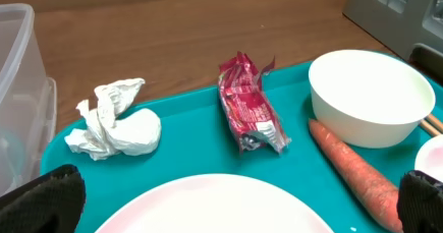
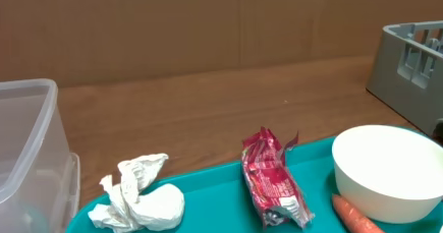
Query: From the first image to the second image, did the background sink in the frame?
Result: yes
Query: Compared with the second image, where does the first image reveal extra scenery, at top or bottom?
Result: bottom
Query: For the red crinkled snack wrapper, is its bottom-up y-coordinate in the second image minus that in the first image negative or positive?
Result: negative
